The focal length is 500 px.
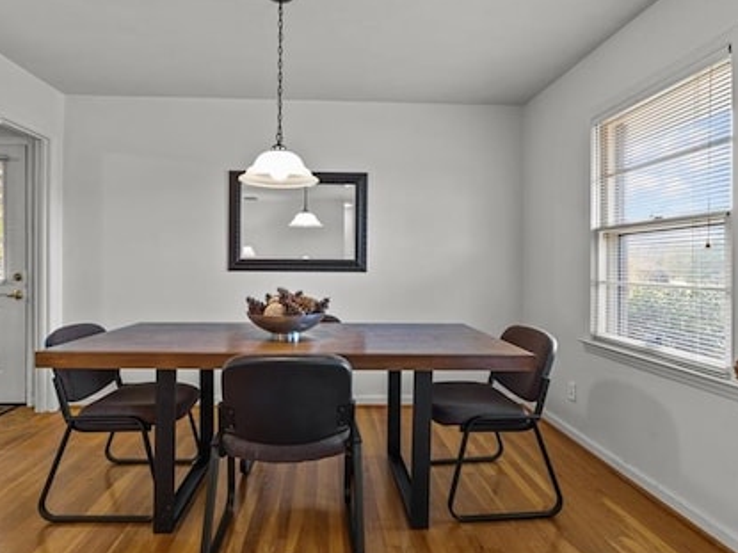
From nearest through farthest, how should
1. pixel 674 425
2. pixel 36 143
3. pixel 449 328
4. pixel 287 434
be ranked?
pixel 287 434, pixel 674 425, pixel 449 328, pixel 36 143

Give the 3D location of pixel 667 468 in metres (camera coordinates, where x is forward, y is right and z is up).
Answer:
(2.48, 1.43, -0.93)

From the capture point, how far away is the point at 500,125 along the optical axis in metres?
4.31

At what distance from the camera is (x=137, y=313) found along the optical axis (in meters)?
4.06

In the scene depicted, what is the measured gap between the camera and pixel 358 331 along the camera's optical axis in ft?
8.93

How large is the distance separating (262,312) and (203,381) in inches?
32.8

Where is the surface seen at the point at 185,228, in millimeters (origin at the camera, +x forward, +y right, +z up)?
(4089, -1534, 400)

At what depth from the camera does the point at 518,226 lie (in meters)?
4.34

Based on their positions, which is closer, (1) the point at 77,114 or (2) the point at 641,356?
(2) the point at 641,356

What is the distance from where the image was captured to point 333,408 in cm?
185

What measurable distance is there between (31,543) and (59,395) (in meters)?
0.60

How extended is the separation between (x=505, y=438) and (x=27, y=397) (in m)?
3.73

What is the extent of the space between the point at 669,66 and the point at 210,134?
3.20 metres

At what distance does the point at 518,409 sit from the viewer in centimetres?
243

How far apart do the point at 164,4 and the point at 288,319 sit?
179cm

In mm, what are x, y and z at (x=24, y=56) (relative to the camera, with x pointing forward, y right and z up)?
(3179, -2281, 1453)

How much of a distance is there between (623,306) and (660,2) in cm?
161

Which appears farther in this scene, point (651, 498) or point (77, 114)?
point (77, 114)

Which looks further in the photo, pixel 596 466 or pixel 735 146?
pixel 596 466

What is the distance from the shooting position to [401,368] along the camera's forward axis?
2018 mm

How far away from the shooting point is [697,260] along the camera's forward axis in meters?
2.38

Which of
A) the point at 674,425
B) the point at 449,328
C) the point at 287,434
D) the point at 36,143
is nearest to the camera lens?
the point at 287,434

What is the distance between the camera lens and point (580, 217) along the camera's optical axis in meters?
3.39
